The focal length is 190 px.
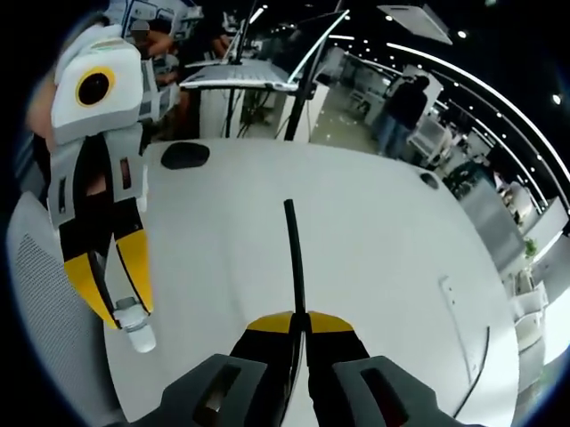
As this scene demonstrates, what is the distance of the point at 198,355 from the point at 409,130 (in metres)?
3.07

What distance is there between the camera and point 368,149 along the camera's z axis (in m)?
2.61

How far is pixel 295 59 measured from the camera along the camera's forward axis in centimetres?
32.3

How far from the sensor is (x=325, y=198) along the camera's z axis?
1.152ft

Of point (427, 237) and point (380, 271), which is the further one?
point (427, 237)

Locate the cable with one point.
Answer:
[293, 253]

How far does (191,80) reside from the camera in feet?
0.91

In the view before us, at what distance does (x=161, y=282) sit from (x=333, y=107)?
4.29 metres

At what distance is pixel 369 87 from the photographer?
3592 millimetres

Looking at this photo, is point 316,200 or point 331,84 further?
point 331,84

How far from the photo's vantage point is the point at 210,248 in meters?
0.23

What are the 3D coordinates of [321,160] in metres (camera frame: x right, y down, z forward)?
(0.069, -0.147, 0.441)

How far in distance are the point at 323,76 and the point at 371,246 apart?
5030 millimetres

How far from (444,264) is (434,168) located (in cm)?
275.7

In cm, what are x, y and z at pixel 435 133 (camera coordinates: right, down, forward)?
(193.4, -118.4, 181.6)

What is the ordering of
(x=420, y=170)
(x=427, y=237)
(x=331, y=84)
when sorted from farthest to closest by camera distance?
(x=331, y=84), (x=420, y=170), (x=427, y=237)

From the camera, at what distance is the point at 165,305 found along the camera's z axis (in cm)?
16.2

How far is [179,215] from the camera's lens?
24.0 centimetres
